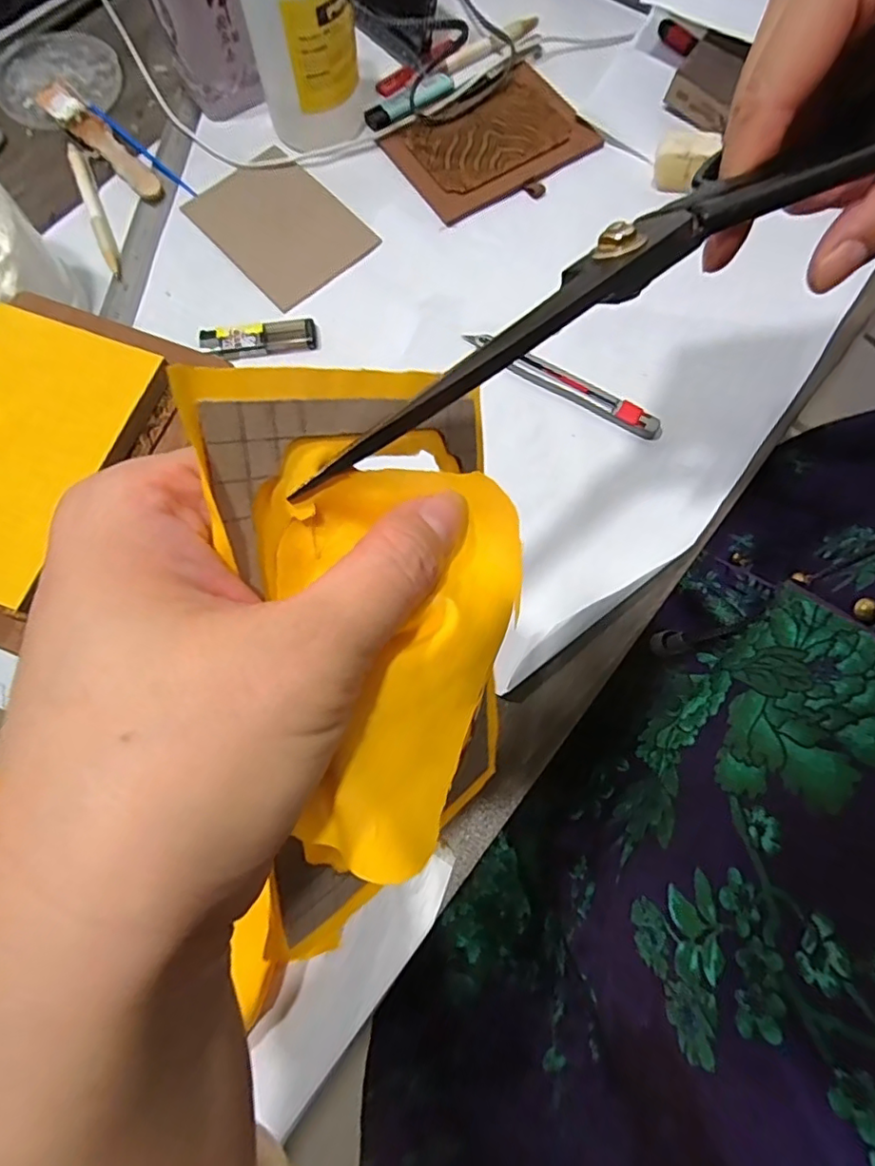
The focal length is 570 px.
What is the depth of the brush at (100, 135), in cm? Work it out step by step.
Opposite edges: (44, 88), (161, 199)
True size parallel to the image plane ≈ 12.9 cm
Size in the image = √((161 − 44)² + (199 − 88)²) = 161 px
Depth = focal length × true size ÷ size in the image = 570 × 12.9 ÷ 161 = 45.7 cm
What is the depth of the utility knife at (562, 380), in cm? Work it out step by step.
Opposite edges: (467, 334), (661, 433)
True size parallel to the image plane ≈ 15.2 cm
Size in the image = √((661 − 467)² + (433 − 334)²) = 218 px
Depth = focal length × true size ÷ size in the image = 570 × 15.2 ÷ 218 = 39.7 cm
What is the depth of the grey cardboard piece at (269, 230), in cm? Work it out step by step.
Opposite edges: (229, 174), (334, 278)
True size parallel to the image plane ≈ 11.5 cm
Size in the image = √((334 − 229)² + (278 − 174)²) = 148 px
Depth = focal length × true size ÷ size in the image = 570 × 11.5 ÷ 148 = 44.3 cm
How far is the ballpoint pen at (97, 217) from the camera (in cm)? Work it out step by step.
Opposite edges: (73, 142), (117, 277)
True size parallel to the image plane ≈ 11.2 cm
Size in the image = √((117 − 73)² + (277 − 142)²) = 142 px
Depth = focal length × true size ÷ size in the image = 570 × 11.2 ÷ 142 = 45.0 cm
